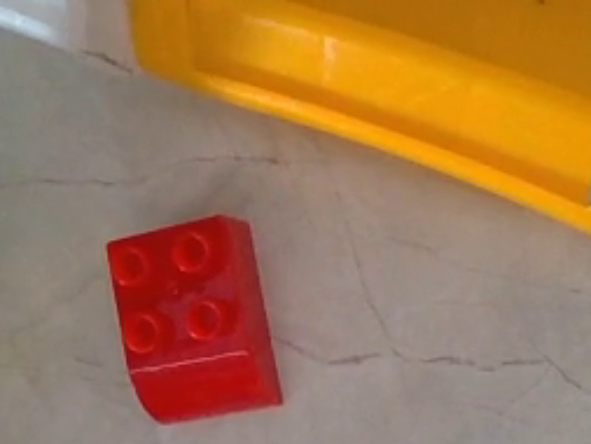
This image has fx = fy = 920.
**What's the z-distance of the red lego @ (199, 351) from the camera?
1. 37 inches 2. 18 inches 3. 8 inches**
3

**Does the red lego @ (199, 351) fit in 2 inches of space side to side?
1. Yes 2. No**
1

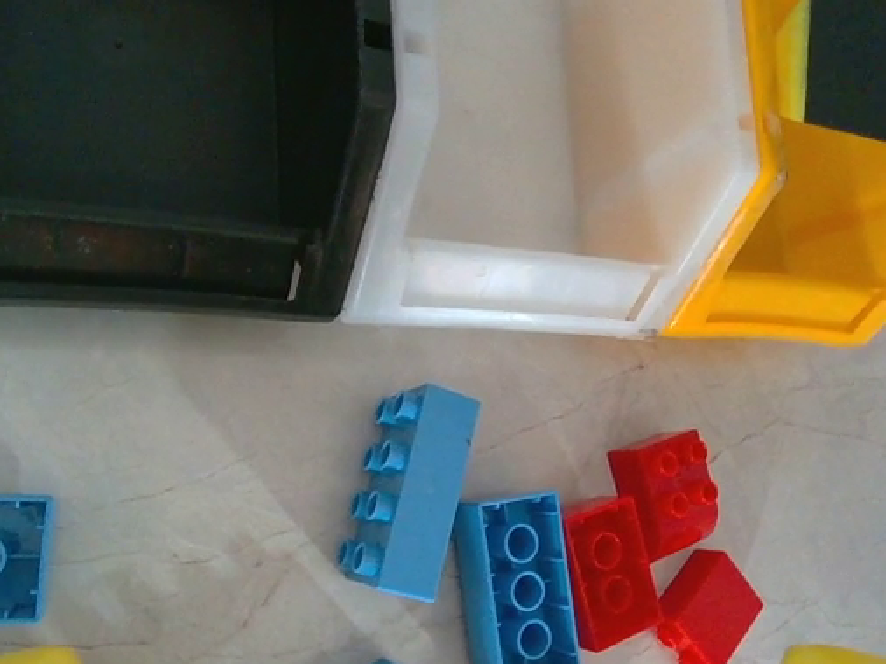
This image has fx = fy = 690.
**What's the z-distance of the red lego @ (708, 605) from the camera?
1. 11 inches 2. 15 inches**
1

